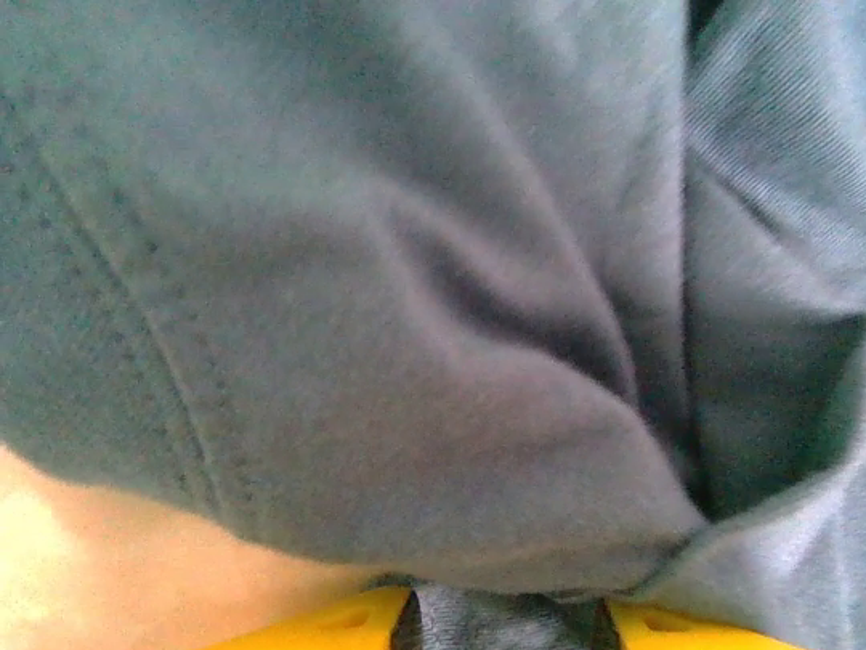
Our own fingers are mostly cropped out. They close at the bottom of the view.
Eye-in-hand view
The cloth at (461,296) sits 49mm from the gripper's fingertips.
